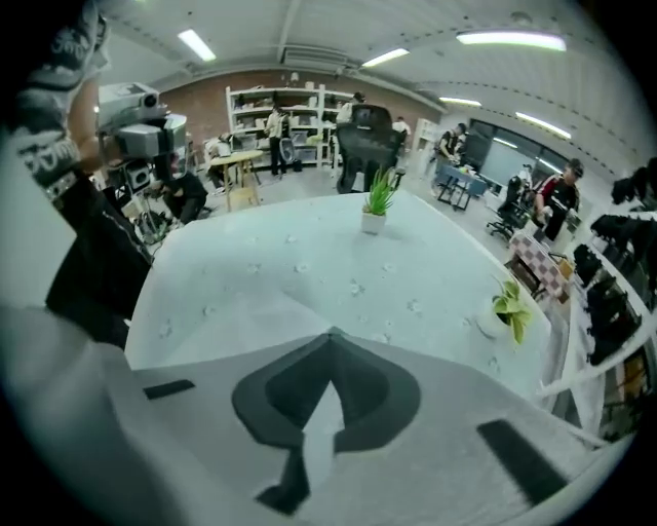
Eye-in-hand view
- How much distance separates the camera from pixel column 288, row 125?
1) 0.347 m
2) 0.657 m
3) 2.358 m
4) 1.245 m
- 3
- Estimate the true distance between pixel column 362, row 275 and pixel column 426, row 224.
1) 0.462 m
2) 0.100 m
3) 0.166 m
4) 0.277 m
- 4
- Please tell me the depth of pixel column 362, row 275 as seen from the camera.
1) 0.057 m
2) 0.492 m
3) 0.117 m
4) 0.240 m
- 4
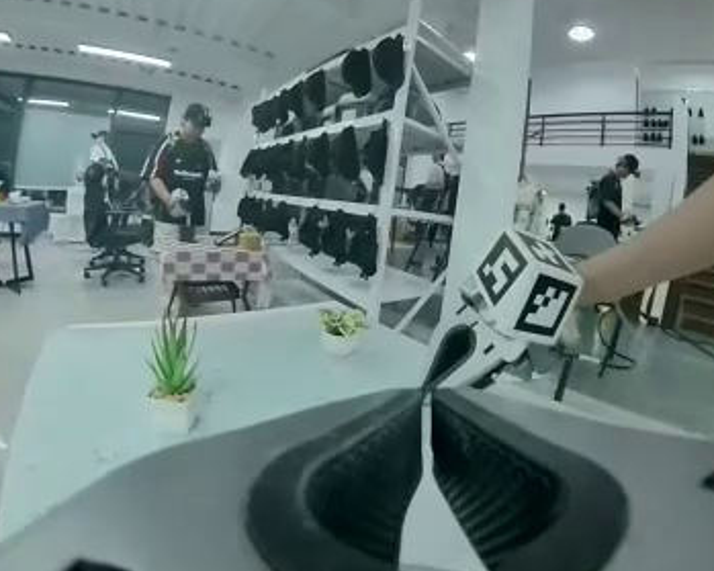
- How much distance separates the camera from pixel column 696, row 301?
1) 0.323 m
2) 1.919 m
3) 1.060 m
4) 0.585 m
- 2
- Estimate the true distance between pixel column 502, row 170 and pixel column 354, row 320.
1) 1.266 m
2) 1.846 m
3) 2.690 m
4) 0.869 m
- 1
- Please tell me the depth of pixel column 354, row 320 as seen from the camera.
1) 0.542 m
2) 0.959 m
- 1
